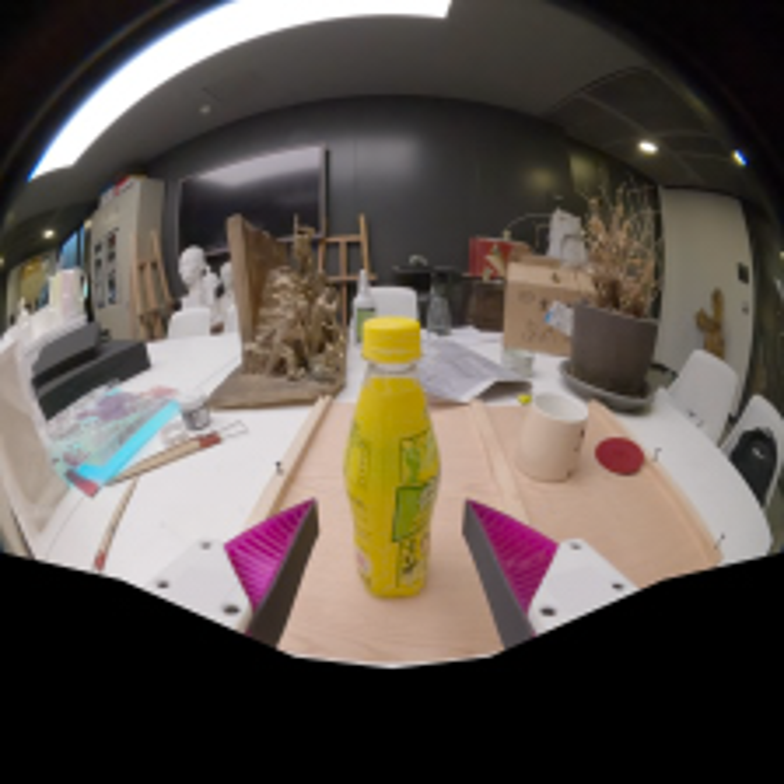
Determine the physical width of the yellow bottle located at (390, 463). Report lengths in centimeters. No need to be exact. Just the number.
5

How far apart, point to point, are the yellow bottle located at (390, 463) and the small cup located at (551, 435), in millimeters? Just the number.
258

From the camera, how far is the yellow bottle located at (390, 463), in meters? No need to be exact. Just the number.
0.16

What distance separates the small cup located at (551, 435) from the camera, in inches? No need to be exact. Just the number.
13

